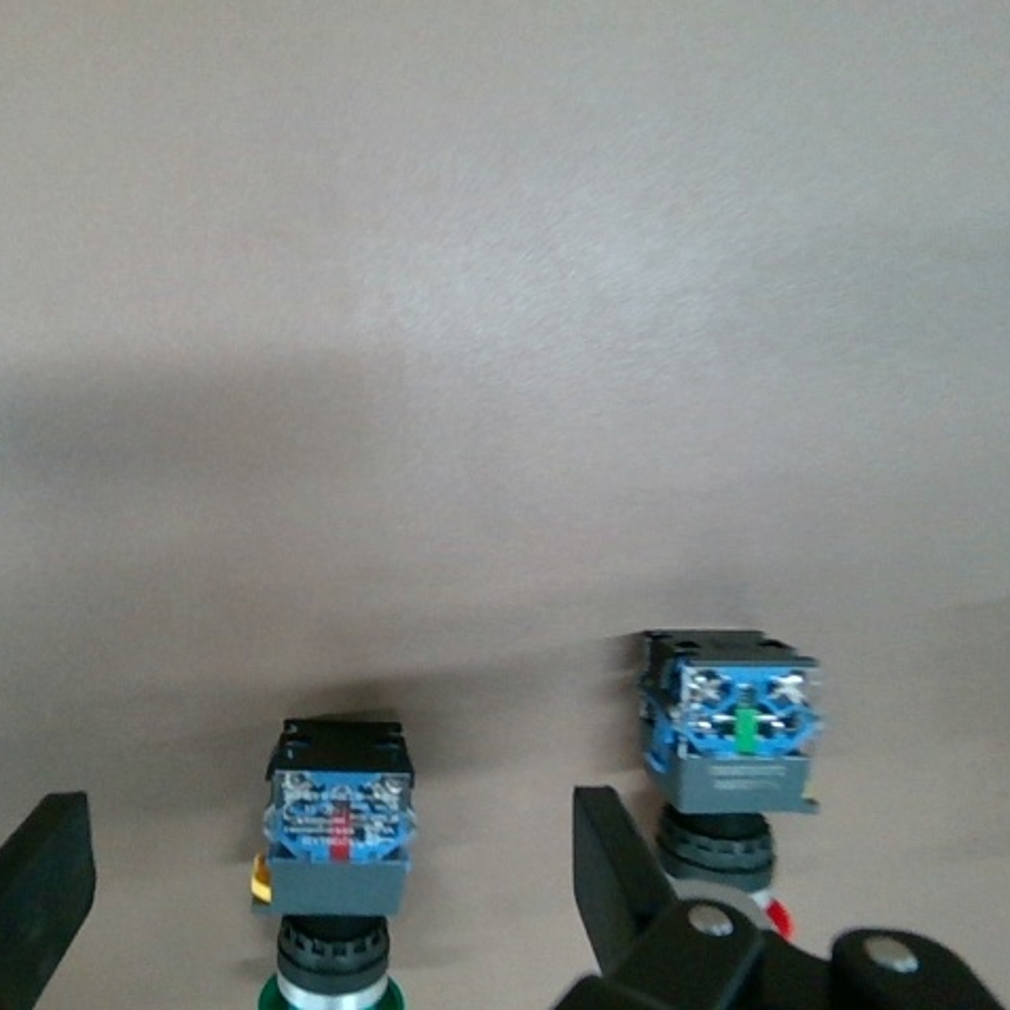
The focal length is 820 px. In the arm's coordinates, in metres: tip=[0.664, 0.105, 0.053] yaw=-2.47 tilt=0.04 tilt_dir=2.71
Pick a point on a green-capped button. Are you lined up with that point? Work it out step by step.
Green-capped button: at (335, 807)
Going straight down, the gripper lands at: (339, 695)
Gap right in the picture ≈ -0.001 m
Gap up in the picture ≈ -0.017 m
Picture right, in the arm's axes = (cos(yaw), sin(yaw)) = (cos(-2.47), sin(-2.47)) = (-0.783, -0.622)
Picture up, in the arm's axes = (-sin(yaw), cos(yaw)) = (0.622, -0.783)
Move = gap right · picture right + gap up · picture up = -0.001 · (-0.783, -0.622) + (-0.017) · (0.622, -0.783) = (-0.010, 0.014) m
Target = tip + move = (0.664, 0.105) + (-0.010, 0.014) = (0.654, 0.119) m
Distance to move = √((-0.010)² + 0.014²) = 0.017 m
Lined up (within 0.02 m)? 0.017 < 0.02, so yes
